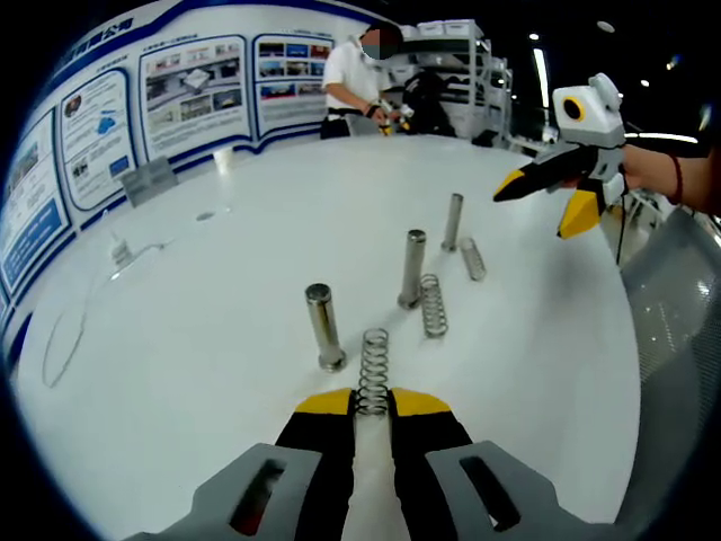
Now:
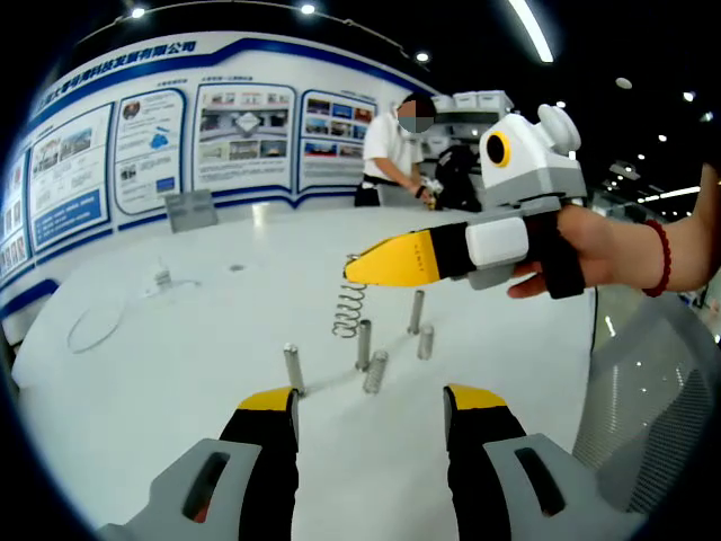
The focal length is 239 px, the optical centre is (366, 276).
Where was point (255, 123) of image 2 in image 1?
[204, 78]
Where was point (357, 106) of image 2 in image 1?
[313, 43]
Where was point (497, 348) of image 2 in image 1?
[541, 262]
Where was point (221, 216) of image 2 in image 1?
[181, 178]
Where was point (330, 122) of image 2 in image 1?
[285, 62]
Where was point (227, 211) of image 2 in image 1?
[187, 172]
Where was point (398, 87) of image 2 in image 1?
[355, 21]
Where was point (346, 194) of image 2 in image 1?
[310, 132]
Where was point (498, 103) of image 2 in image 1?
[468, 31]
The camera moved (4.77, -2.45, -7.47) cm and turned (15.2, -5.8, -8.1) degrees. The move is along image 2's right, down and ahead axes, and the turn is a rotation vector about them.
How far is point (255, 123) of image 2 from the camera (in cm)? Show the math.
In image 1: (204, 78)
Lens distortion: too large to triangulate
Depth by eye ≈ 165.0 cm
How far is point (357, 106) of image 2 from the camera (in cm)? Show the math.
In image 1: (313, 43)
Lens distortion: too large to triangulate
Depth by eye ≈ 221.1 cm
